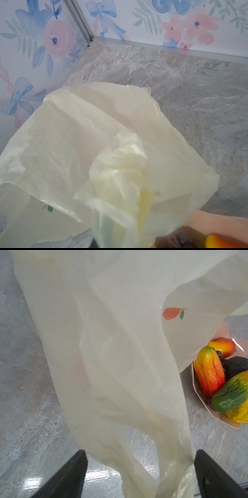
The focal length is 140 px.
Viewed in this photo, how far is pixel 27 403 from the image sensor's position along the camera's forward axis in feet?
0.800

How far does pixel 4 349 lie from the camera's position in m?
0.251

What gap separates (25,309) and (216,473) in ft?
1.100

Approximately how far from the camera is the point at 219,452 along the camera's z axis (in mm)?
337

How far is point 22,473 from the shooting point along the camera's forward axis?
223 mm

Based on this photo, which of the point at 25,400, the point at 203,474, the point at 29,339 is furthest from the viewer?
the point at 29,339

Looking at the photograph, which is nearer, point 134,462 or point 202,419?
point 134,462

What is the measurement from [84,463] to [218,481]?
0.251ft

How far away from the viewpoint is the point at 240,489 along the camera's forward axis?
2.11 inches

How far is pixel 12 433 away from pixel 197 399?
38.3 cm

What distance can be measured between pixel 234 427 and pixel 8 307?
1.613 feet

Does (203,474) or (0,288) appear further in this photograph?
(0,288)

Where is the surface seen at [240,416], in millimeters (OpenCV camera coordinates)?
(259, 89, 274)

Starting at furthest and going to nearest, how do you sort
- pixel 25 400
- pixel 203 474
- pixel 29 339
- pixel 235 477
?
1. pixel 235 477
2. pixel 29 339
3. pixel 25 400
4. pixel 203 474

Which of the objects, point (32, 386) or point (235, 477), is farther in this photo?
point (235, 477)

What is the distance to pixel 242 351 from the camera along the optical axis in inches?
14.32

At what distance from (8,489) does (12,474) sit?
0.018 m

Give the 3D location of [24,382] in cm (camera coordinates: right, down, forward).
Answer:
(-15.8, 1.3, 24.9)

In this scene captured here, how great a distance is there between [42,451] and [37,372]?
0.120m

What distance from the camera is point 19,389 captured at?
0.245 metres

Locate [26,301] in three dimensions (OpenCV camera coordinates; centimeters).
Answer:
(-16.8, -12.0, 27.4)

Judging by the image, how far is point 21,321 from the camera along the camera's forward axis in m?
0.265

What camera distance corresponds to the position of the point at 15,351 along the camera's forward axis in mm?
254
